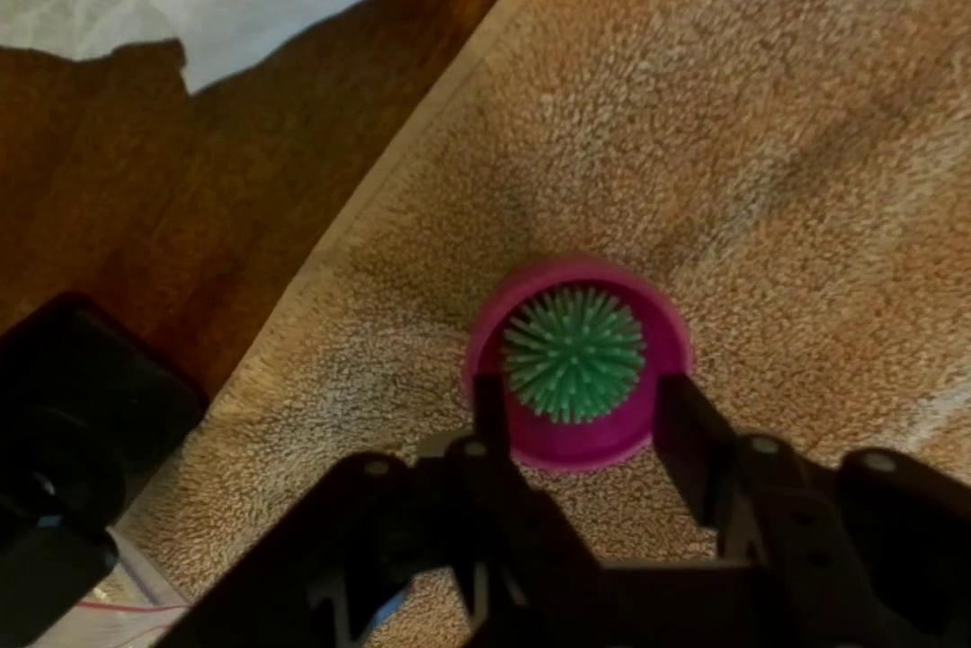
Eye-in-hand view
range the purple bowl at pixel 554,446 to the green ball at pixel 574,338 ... 3.3 centimeters
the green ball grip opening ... 3.5 centimeters
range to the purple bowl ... 17.8 centimeters
